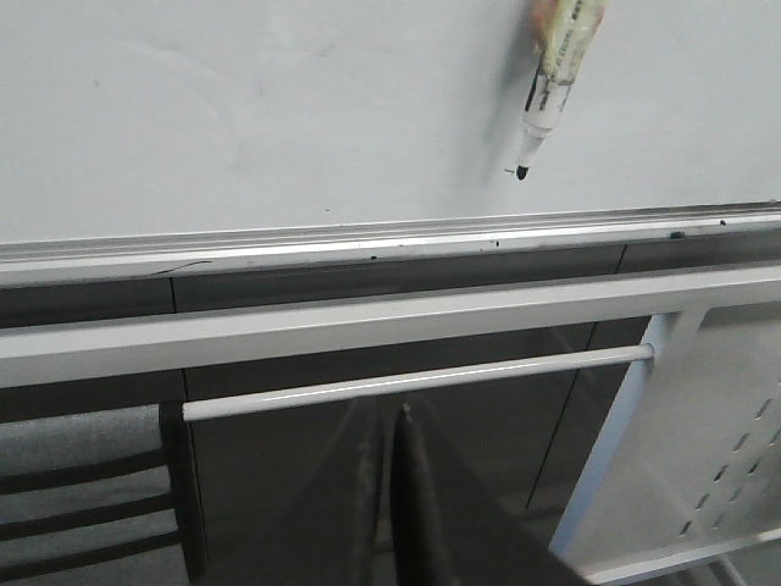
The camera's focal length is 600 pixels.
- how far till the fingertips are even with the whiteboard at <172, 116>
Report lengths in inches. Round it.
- 5 inches
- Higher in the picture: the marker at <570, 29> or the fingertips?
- the marker at <570, 29>
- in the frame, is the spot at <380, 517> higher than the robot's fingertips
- no
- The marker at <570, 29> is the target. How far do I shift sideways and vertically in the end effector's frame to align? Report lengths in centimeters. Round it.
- 7 centimeters to the right, 8 centimeters up
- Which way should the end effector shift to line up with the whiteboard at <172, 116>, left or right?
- left
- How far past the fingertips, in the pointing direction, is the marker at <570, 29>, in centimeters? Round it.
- 14 centimeters
